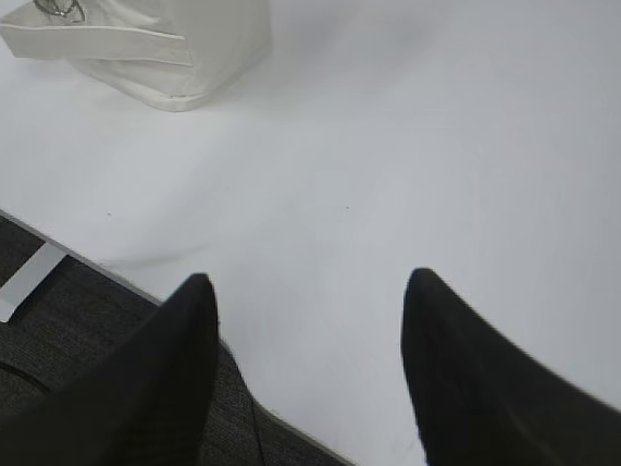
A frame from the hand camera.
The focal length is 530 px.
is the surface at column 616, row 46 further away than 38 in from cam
no
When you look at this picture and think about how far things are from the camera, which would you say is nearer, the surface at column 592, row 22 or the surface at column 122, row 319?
The surface at column 592, row 22 is nearer.
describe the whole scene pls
A wrist camera looks down at a mostly bare white tabletop, with two dark, blurry gripper fingers at the bottom. A cream object with a small shiny metallic part sits at the top left, cut off by the frame. Past the table edge at the lower left there's a dark floor with a white bar, probably part of the table's base.
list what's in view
white tabletop, cream-coloured object, dark gripper fingers, dark floor, white bar, dark cable
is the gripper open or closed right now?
It's open, with a clear gap between the two fingers.
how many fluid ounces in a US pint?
There are 16 US fluid ounces in a US pint.
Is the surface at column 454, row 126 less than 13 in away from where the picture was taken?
no
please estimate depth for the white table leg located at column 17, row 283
Looks like 52.5 in.
